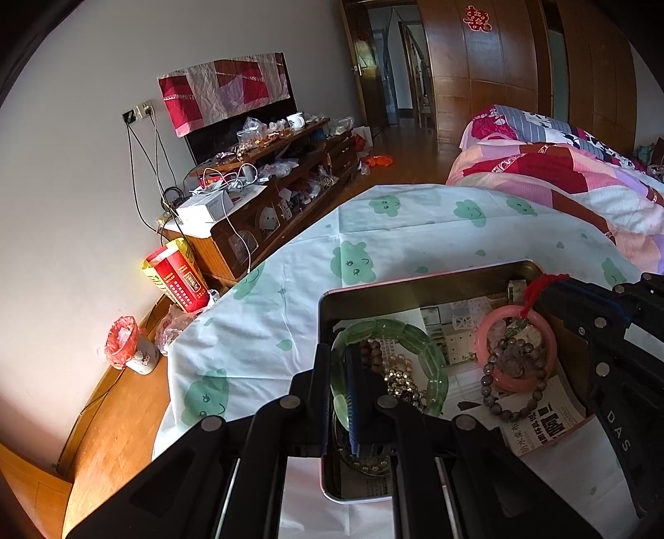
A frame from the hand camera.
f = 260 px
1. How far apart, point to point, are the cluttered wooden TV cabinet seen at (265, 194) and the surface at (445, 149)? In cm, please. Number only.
230.7
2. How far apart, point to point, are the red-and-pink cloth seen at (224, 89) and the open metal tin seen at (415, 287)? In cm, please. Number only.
144.1
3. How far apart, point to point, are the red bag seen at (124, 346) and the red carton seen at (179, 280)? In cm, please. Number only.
40.9
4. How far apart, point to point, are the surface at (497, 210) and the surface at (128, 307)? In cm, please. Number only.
149.0
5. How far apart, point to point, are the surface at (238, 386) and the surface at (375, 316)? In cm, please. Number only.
13.5
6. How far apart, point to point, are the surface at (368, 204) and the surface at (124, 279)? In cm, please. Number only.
125.4
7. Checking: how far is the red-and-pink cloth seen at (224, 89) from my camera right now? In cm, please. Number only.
95.6
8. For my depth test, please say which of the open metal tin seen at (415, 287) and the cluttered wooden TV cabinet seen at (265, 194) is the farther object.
cluttered wooden TV cabinet
